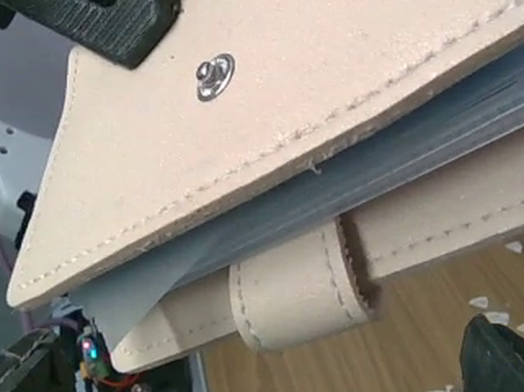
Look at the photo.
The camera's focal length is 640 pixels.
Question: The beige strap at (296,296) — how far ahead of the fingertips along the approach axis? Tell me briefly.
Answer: Roughly 0.005 m.

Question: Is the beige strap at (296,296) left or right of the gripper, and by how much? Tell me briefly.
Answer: Looks like 0.004 m to the right.

